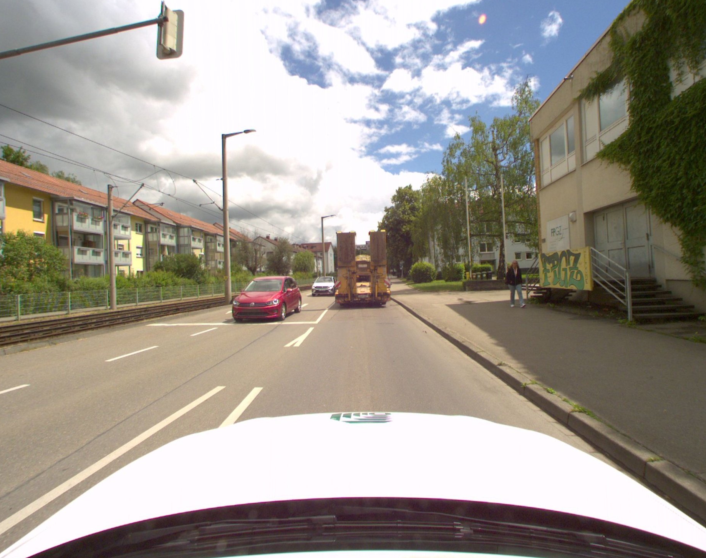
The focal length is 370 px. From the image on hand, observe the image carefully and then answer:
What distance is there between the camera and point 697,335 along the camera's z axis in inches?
266

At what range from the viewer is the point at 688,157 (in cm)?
800

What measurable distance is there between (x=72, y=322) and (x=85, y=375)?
43.0 ft

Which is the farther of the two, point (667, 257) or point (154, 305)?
point (154, 305)

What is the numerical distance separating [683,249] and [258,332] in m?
10.9

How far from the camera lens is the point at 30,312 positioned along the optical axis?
19.1 m

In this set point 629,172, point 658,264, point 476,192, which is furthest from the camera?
point 476,192

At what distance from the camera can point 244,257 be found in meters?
52.4

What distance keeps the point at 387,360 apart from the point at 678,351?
4530 millimetres

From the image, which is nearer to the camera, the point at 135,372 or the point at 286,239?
the point at 135,372

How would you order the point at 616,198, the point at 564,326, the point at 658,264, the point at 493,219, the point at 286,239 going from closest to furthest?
the point at 564,326, the point at 658,264, the point at 616,198, the point at 493,219, the point at 286,239

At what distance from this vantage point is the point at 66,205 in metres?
31.5

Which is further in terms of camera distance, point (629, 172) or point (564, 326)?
point (629, 172)

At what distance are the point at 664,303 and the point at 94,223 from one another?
126 feet

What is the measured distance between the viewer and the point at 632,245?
11.0 m

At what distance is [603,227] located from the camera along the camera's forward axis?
12530 mm

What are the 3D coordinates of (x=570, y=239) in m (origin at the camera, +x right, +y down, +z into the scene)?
(8.25, -1.47, 14.04)

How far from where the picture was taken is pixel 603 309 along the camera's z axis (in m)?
11.0

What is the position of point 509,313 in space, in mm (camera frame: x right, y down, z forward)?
(5015, 1082, 11972)

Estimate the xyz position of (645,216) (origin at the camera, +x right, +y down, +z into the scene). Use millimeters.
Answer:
(8191, -1722, 10347)

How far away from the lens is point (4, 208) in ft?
79.5

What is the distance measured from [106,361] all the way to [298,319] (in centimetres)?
698

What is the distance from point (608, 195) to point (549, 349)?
7.69 metres
